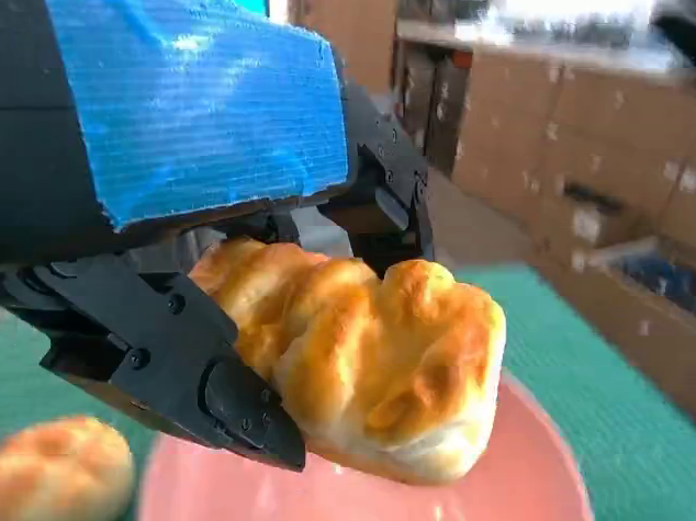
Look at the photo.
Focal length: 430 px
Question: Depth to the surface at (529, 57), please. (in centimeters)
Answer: roughly 209.2 centimeters

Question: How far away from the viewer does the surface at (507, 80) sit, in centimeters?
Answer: roughly 223.0 centimeters

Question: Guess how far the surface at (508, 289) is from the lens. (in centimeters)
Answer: roughly 51.1 centimeters

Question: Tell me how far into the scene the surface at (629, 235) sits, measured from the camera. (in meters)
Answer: roughly 1.677 meters

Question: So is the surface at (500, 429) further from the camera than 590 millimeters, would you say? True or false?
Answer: false

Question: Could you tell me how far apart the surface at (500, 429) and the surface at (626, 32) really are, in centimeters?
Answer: roughly 225.3 centimeters

